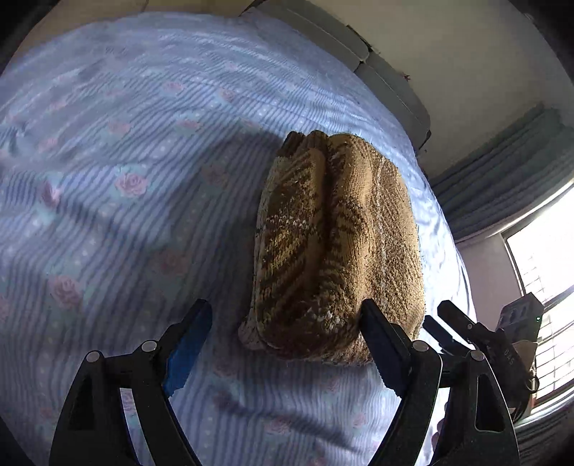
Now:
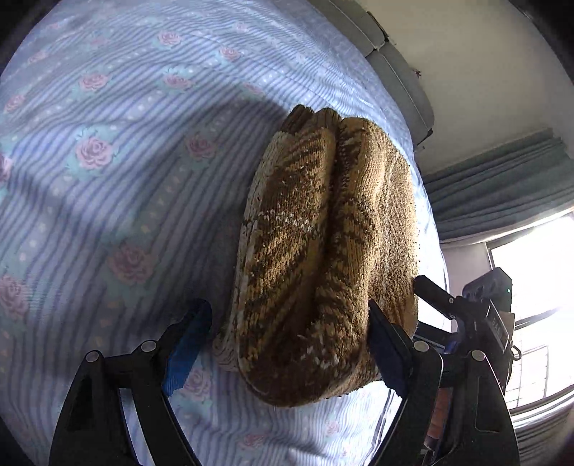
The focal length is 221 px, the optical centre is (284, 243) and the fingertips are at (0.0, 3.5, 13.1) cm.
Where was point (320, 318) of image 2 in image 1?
[319, 290]
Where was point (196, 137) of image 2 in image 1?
[211, 168]
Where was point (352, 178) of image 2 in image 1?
[340, 184]
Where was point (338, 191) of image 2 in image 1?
[331, 197]
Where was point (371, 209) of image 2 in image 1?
[359, 206]
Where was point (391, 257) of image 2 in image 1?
[387, 246]
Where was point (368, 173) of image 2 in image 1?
[353, 178]
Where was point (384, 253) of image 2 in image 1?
[379, 244]
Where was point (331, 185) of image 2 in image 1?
[324, 193]
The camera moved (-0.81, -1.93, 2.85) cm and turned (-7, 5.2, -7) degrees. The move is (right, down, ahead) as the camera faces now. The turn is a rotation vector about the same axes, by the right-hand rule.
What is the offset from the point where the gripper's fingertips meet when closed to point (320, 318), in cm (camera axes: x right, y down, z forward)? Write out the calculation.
Same point in image 1: (319, 290)
Lens distortion: small
With the camera's turn undone = (319, 290) rotated by (7, -5.2, 7) degrees = (294, 265)
Disparity in y = 265 - 318 = -53 px
Pixels from centre = 265 - 243 = 22 px
Depth = (focal length × move down - pixels from centre × move ahead) / disparity = (221 × (-1.93) - 22 × 2.85) / (-53) = (-426.53 - 62.7) / (-53) = -489.23 / (-53) = 9.2 cm
Right of the camera ≈ 1.6 cm
Down from the camera ≈ 3.3 cm
From the fingertips = (right, down, depth) - fingertips = (1.6, 3.3, 9.2) - (0.0, 3.5, 13.1) = (1.6, -0.2, -3.9) cm
Between the fingers? maybe
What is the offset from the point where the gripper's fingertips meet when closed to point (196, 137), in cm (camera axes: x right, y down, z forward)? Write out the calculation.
Same point in image 1: (211, 168)
Lens distortion: too large to triangulate
Depth by eye ≈ 12.4 cm
Right of the camera ≈ -5.7 cm
Down from the camera ≈ -6.9 cm
From the fingertips = (right, down, depth) - fingertips = (-5.7, -6.9, 12.4) - (0.0, 3.5, 13.1) = (-5.7, -10.4, -0.7) cm
Between the fingers? no
